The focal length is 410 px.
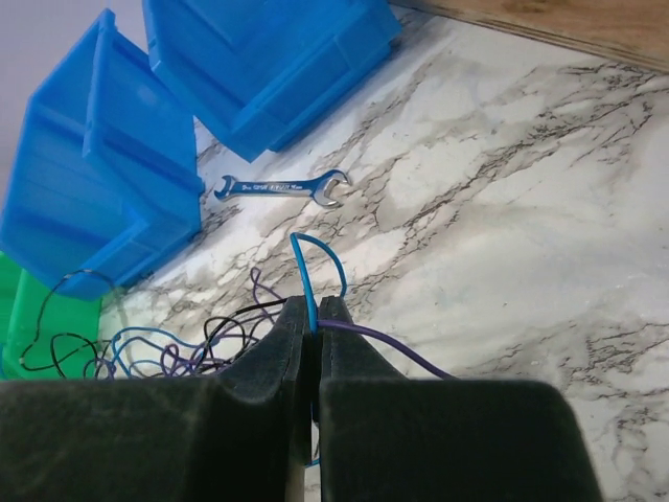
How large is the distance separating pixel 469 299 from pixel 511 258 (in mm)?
31

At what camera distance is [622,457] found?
16.7cm

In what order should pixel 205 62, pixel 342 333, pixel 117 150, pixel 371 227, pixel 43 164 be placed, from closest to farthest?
pixel 342 333 < pixel 371 227 < pixel 117 150 < pixel 205 62 < pixel 43 164

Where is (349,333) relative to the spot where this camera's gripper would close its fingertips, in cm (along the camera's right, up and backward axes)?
(0.9, -0.1, 4.4)

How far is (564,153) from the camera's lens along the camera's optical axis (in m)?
0.22

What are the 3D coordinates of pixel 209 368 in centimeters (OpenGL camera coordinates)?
(-9.7, -8.8, -31.2)

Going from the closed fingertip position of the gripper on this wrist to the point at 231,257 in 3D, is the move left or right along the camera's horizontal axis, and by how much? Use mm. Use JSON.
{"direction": "left", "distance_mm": 83}

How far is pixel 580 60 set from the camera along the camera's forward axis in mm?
231

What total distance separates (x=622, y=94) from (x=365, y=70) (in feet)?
0.56

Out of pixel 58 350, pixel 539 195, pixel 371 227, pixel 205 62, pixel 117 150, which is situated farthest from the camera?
pixel 58 350

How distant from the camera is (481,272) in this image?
224 mm

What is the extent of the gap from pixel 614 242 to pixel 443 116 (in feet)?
0.43

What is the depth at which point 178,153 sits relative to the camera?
398mm

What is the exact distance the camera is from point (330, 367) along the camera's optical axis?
0.08 metres

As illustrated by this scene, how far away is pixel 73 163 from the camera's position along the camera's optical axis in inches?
17.91

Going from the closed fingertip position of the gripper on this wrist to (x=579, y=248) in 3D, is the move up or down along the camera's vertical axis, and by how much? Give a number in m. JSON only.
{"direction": "up", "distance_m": 0.022}

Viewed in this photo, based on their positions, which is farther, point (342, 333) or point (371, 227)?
point (371, 227)

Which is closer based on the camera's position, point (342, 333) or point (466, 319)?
point (342, 333)

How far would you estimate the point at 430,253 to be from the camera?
245mm

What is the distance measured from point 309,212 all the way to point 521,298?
6.43 inches

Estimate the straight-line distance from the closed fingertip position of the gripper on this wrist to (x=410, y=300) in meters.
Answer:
0.11

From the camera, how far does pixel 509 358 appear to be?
0.664ft

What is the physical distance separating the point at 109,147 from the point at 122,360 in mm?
198

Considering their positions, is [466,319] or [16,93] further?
[16,93]

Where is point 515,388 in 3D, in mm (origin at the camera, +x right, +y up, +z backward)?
(15, -11, -33)

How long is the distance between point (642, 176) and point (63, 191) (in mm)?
490

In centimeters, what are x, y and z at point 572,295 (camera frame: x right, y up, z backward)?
(11.3, -2.0, -19.6)
